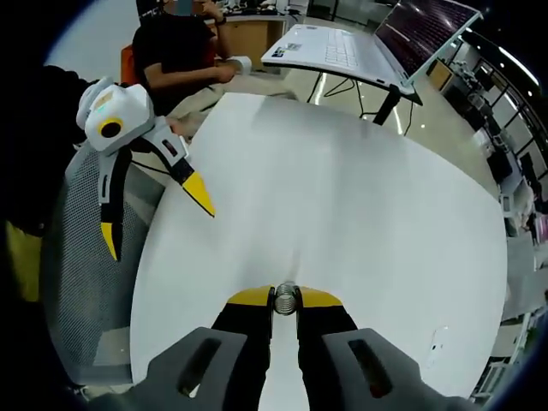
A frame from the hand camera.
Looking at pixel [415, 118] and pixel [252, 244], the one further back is pixel [415, 118].
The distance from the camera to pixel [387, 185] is 300mm.
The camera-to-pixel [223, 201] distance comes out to 270mm.
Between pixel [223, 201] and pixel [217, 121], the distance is 189mm.
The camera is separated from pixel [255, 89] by 670mm.
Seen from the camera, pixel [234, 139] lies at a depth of 313mm.
